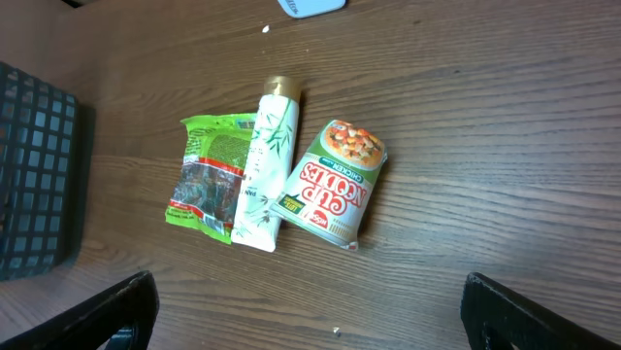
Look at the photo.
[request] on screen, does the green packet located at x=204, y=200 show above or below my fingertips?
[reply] The green packet located at x=204, y=200 appears above the fingertips in the image.
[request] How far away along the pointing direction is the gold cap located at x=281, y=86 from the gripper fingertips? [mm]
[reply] 316 millimeters or so.
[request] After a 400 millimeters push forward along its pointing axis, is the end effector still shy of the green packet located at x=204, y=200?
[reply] nope
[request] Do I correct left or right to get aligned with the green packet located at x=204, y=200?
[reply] Looks like left.
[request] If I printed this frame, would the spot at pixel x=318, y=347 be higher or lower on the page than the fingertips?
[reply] The spot at pixel x=318, y=347 is lower in the frame.
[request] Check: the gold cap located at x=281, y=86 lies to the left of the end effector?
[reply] yep
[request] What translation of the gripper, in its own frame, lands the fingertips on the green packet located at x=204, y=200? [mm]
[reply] Move the gripper 140 millimeters to the left, 137 millimeters down and 295 millimeters forward.
